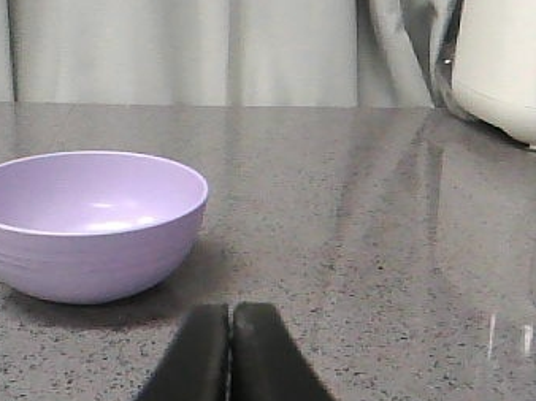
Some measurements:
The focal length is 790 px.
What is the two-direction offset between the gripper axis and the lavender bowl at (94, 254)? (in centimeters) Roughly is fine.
The gripper should go 6 centimeters to the left and 11 centimeters down.
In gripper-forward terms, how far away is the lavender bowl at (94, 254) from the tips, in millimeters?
I'd say 239 millimeters.
